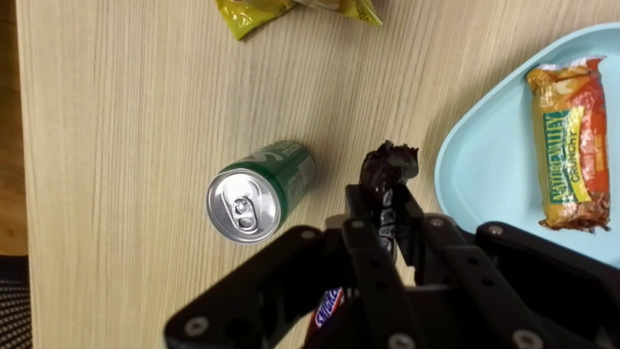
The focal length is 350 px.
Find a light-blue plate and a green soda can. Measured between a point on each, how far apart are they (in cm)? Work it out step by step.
Light-blue plate: pixel (487, 188), depth ≈ 29.3 cm
Green soda can: pixel (257, 192), depth ≈ 23.0 cm
Offset in the image plane ≈ 18.0 cm
Depth offset = 29.3 − 23.0 = 6.3 cm
Total distance = √(offset in the image plane² + depth offset²) = √(18.0² + 6.3²) = 19.1 cm
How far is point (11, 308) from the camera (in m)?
0.892
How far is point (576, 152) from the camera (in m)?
0.248
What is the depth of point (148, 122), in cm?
35.7
